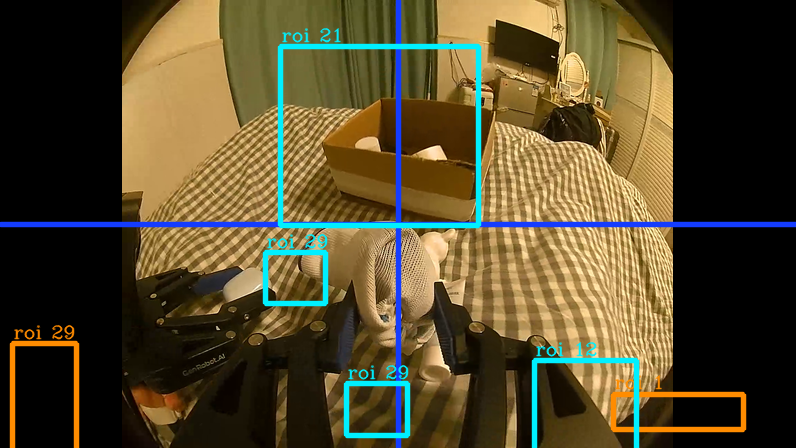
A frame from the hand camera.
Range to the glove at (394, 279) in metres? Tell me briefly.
I'd say 0.098 m.
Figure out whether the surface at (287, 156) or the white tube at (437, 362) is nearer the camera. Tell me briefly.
The white tube at (437, 362), it seems.
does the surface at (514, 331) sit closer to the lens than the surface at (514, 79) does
yep
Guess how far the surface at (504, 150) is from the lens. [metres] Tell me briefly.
Estimated at 0.371 m.
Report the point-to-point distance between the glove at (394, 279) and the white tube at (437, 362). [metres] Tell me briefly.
It comes to 0.060 m.
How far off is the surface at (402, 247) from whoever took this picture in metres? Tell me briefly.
Approximately 0.106 m.
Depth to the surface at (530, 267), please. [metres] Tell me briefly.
I'd say 0.189 m.
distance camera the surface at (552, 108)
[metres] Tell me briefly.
1.352 m.
